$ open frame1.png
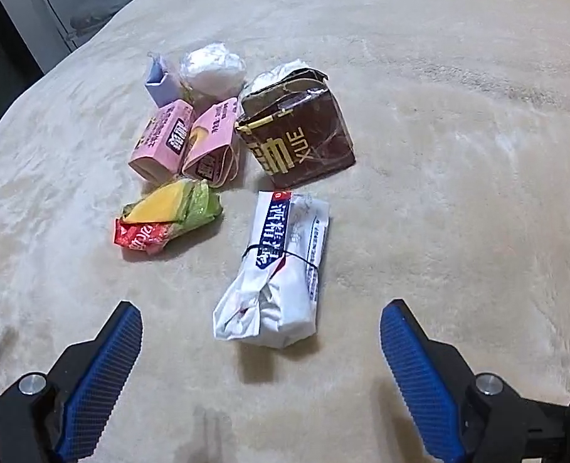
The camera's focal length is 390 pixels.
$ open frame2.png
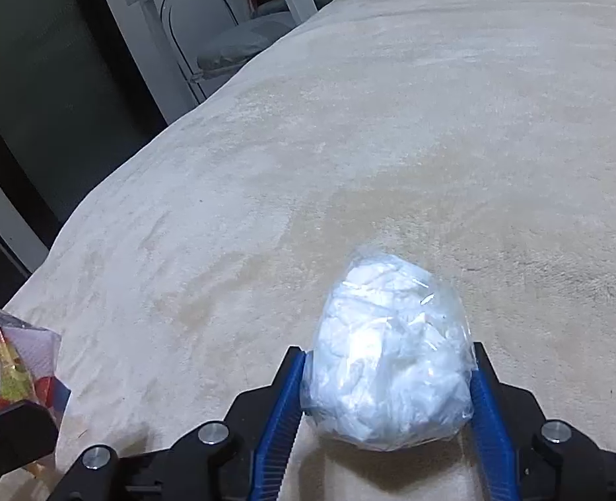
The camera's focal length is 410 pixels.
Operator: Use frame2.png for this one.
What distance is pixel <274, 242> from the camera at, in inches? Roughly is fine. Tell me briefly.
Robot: About 8 inches from the camera.
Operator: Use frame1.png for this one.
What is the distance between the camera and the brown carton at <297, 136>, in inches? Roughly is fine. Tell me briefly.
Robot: Its depth is about 8 inches.
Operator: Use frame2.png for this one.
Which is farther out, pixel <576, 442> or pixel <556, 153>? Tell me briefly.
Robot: It would be pixel <556, 153>.
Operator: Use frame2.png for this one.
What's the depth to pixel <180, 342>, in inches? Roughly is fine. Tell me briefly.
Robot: I'd estimate 7 inches.
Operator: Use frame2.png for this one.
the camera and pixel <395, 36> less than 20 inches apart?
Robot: Yep.
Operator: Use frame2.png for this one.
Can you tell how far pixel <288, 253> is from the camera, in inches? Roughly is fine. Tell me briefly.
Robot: I'd say 8 inches.
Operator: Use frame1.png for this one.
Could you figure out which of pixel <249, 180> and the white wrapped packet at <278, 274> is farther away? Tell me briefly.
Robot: The farther one is pixel <249, 180>.
